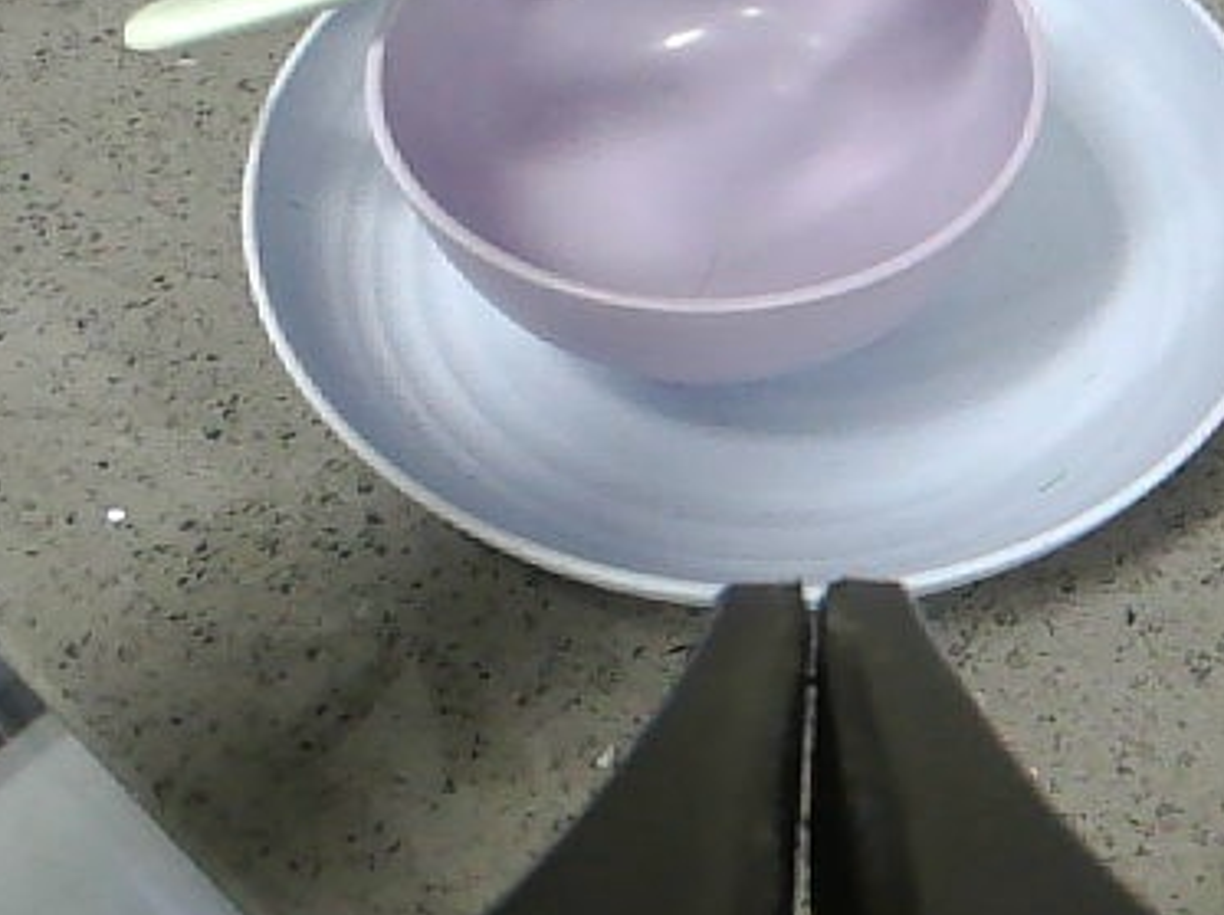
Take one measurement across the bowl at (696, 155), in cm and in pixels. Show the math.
Physical span ≈ 12.5 cm
Opposite edges: (418, 213), (1045, 83)
Span in the image = √((1045 − 418)² + (213 − 83)²) = 640 px
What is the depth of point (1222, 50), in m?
0.38
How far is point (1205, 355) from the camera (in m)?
0.34
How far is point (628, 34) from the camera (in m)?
0.39
